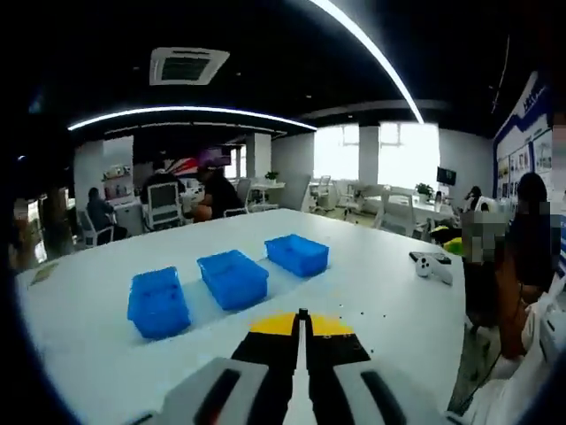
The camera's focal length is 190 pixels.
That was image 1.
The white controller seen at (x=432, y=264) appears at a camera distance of forty-three centimetres.
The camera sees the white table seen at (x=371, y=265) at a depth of fifty-three centimetres.
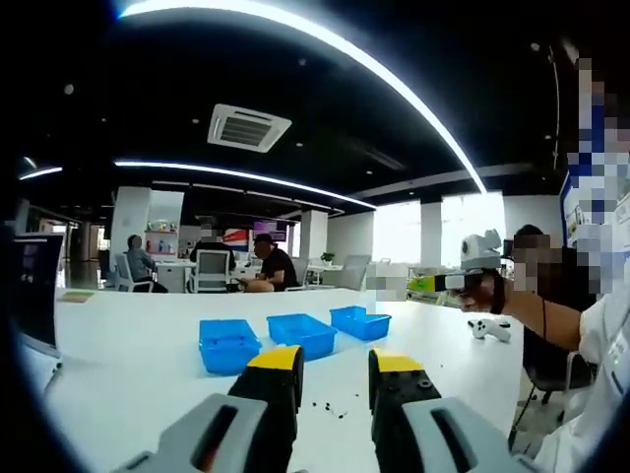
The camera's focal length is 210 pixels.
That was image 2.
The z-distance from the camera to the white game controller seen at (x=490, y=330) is forty-five centimetres.
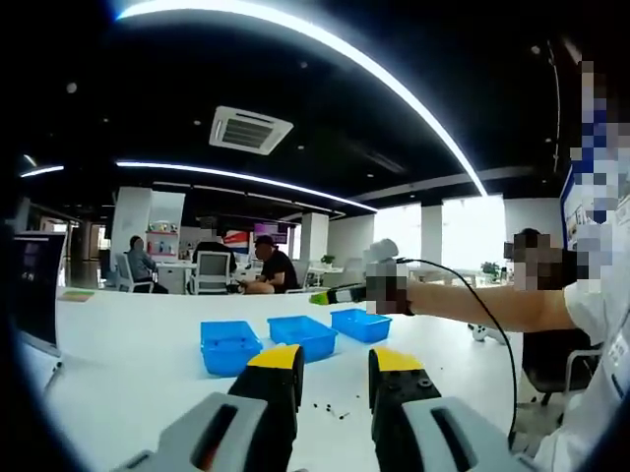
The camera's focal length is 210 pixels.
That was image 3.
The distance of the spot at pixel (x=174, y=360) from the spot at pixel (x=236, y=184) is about four hundred eighty centimetres.
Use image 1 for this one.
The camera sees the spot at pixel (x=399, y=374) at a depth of four centimetres.
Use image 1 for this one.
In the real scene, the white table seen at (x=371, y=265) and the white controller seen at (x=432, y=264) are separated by twenty centimetres, point to point.
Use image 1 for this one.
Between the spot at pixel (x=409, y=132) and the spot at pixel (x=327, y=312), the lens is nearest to the spot at pixel (x=327, y=312).
